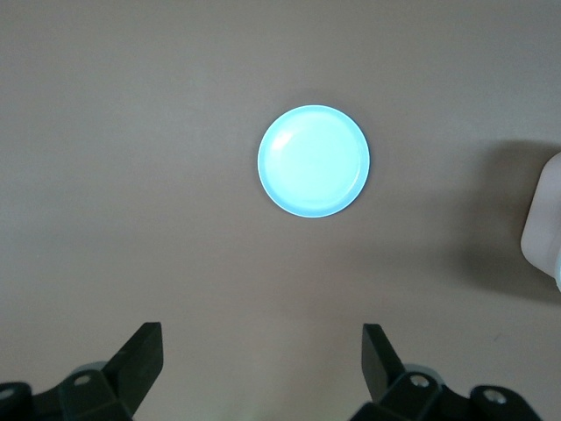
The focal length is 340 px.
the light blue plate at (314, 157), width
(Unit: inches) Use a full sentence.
The light blue plate at (314, 157) measures 7.3 inches across.

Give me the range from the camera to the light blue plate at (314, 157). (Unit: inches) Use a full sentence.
The distance between the camera and the light blue plate at (314, 157) comes out to 22.6 inches.

